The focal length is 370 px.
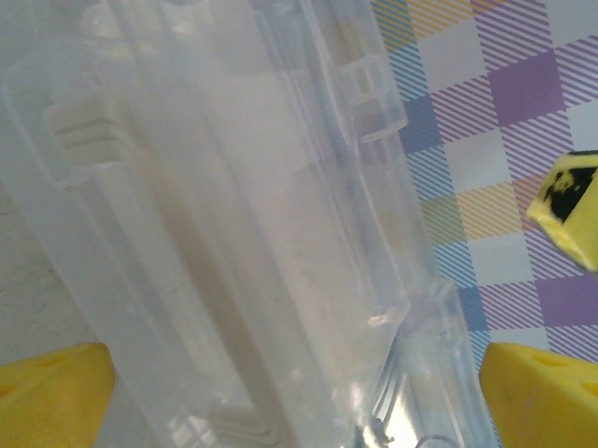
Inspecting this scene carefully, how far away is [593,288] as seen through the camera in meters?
0.574

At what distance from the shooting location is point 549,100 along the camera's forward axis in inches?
21.25

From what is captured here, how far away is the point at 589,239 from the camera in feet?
0.545

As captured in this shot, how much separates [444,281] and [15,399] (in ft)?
2.308

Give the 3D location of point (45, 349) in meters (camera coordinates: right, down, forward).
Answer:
(-0.141, 0.070, 0.205)

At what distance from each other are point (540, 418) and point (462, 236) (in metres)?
0.626

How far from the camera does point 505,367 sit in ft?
0.272

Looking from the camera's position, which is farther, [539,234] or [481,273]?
[481,273]

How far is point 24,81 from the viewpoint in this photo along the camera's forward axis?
0.742ft

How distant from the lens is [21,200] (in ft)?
0.688

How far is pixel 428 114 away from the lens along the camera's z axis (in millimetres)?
621

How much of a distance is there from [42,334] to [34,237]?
0.056 metres

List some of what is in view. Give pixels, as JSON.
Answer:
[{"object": "clear lid", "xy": [234, 215]}]

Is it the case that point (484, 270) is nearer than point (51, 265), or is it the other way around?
point (51, 265)

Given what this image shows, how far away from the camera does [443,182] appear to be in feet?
2.094

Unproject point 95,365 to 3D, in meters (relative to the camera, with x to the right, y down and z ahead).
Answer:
(-0.047, 0.033, 0.086)

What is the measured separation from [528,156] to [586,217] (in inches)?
19.05
